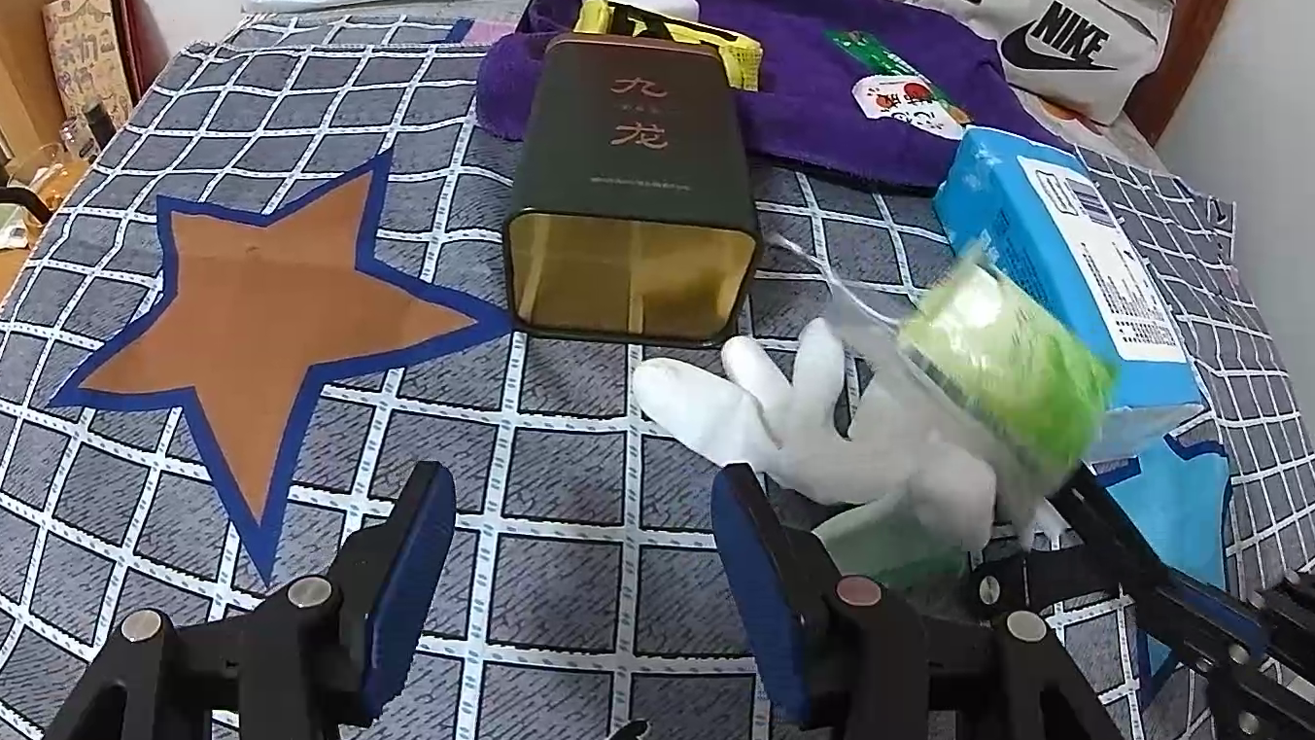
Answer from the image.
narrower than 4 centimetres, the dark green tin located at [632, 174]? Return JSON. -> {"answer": false}
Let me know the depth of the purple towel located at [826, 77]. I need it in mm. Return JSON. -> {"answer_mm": 342}
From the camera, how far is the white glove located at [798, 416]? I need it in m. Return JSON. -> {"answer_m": 0.182}
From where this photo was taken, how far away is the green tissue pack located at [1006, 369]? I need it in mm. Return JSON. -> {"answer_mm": 144}
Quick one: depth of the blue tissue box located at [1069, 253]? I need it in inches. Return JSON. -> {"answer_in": 7.3}
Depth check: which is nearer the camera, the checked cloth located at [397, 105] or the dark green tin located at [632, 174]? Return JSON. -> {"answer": "dark green tin"}
